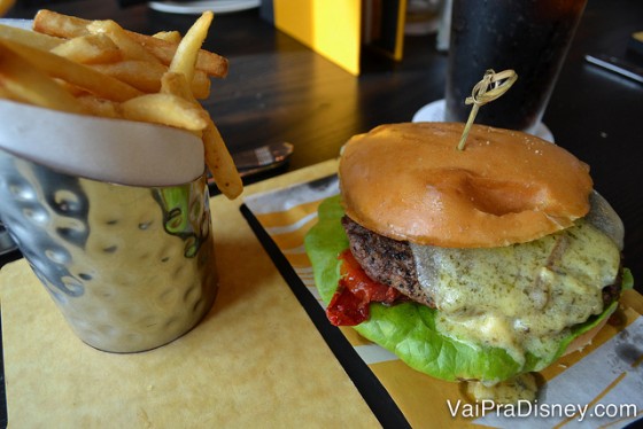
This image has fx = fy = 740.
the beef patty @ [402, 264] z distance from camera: 12.9 inches.
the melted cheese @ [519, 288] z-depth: 12.5 inches.
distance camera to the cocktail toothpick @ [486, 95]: 12.1 inches.
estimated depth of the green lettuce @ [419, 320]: 13.1 inches.
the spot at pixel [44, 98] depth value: 9.7 inches.
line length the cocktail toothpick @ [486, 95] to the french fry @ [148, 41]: 5.5 inches.
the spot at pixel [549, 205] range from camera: 12.6 inches.
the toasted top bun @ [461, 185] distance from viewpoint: 12.7 inches.
